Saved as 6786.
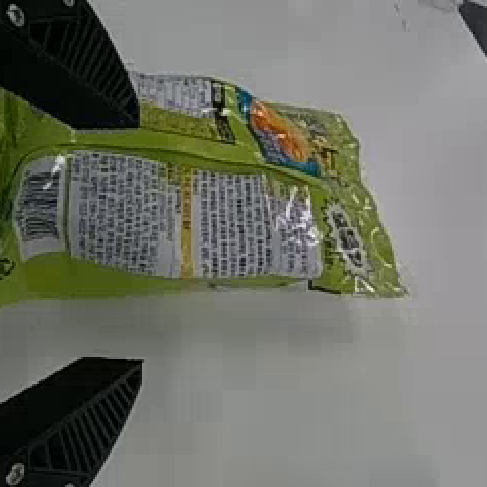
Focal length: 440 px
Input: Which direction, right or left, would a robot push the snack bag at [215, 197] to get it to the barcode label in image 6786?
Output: left
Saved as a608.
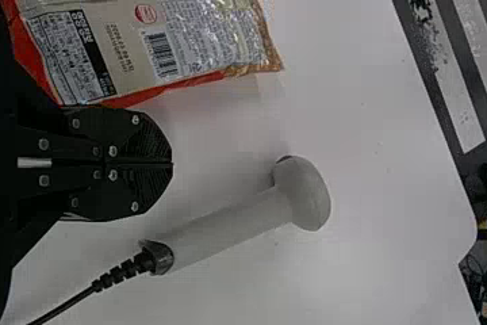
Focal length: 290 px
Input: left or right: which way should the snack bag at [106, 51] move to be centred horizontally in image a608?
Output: right
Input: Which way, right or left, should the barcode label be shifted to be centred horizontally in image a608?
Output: right
